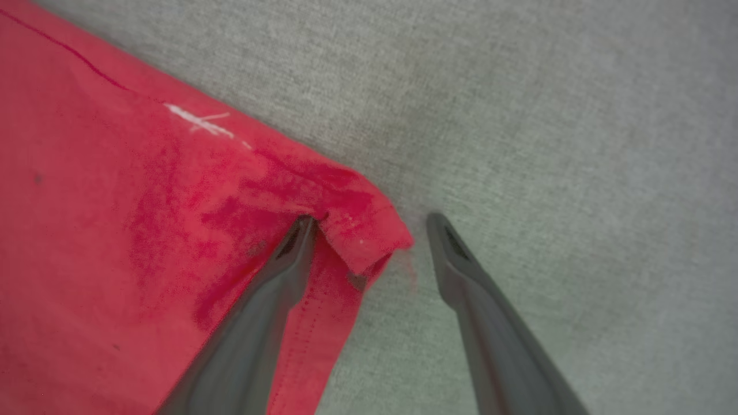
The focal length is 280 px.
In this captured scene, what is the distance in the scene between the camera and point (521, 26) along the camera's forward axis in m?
0.093

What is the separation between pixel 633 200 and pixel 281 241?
0.439ft

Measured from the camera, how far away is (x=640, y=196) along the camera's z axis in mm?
107

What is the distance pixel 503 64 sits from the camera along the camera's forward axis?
3.72 inches

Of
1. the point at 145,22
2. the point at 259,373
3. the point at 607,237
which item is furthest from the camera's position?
the point at 607,237

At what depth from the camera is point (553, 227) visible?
10.6cm

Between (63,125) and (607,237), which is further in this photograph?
(607,237)

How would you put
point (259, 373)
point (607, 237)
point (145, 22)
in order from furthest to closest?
1. point (607, 237)
2. point (145, 22)
3. point (259, 373)

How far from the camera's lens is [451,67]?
0.093 m

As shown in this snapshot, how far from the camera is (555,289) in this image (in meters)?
0.111

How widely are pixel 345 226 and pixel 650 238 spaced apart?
0.125 meters

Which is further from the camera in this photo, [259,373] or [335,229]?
[335,229]

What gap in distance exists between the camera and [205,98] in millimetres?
89

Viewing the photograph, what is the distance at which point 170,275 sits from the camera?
0.097 m

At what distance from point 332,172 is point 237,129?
33 millimetres

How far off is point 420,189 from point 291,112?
0.051m

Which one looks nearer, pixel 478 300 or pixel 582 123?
pixel 478 300

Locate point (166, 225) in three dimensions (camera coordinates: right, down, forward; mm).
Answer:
(-68, 8, 94)

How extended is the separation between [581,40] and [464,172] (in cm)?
6.2

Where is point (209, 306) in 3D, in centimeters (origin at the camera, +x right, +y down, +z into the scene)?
(-5.7, 3.8, 10.0)

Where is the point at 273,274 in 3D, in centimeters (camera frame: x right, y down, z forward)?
(-2.6, 1.9, 7.7)

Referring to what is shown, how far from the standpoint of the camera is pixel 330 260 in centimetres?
10.1

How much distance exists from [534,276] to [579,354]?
0.154ft
